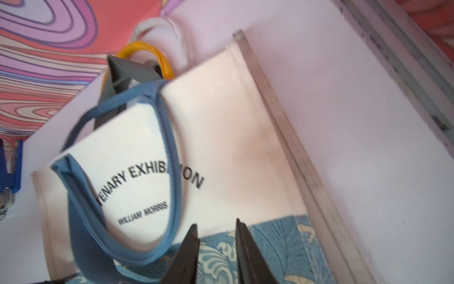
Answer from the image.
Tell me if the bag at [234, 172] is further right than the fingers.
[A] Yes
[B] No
[A] Yes
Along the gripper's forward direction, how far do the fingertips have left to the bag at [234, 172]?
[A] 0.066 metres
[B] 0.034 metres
[A] 0.066 metres
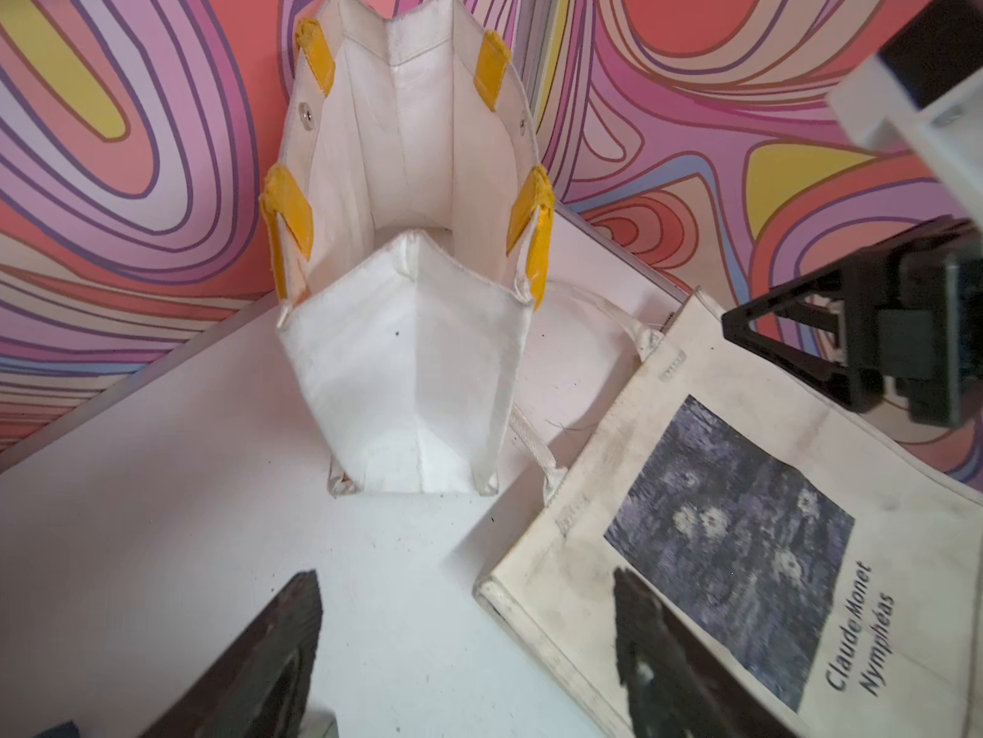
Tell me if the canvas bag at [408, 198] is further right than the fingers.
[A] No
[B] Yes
[A] No
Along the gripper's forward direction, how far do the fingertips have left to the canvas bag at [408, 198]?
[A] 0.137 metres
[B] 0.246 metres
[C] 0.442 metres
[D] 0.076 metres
[C] 0.442 metres
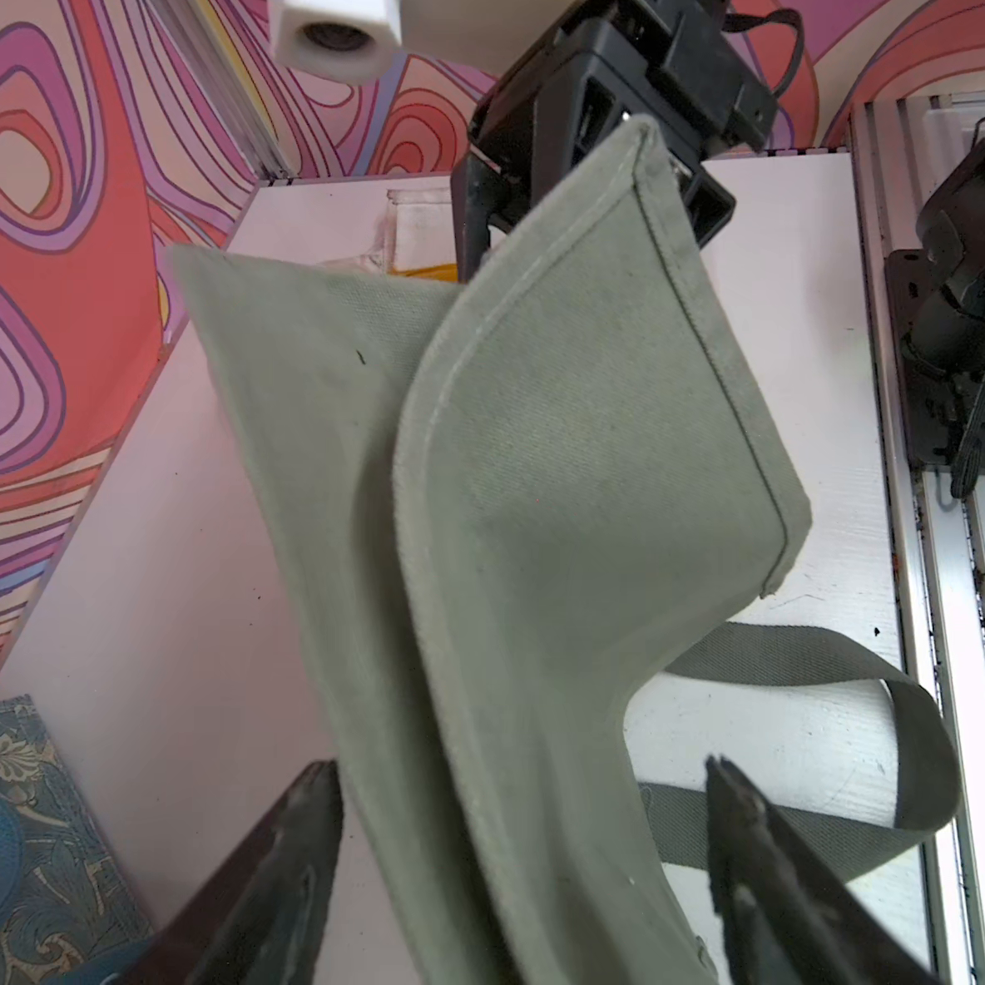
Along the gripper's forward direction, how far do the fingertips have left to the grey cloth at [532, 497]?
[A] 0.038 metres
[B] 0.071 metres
[B] 0.071 metres
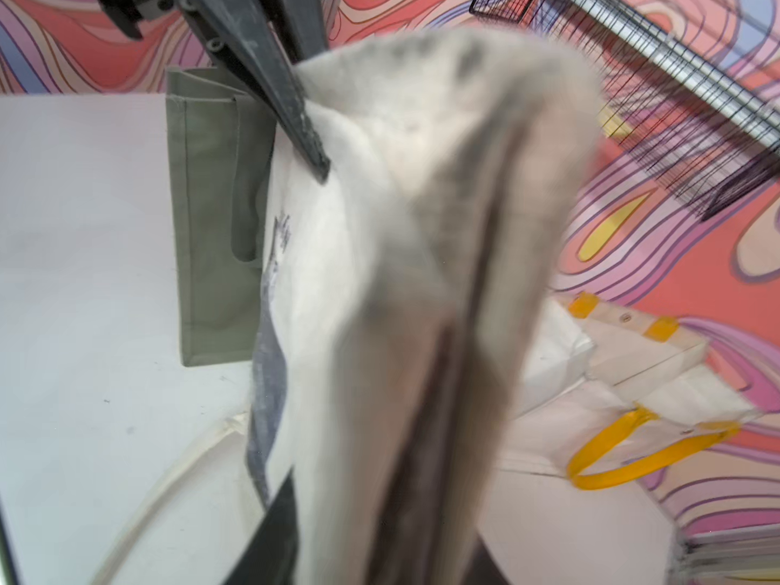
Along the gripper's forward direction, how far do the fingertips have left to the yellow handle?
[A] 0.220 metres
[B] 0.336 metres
[A] 0.220 metres
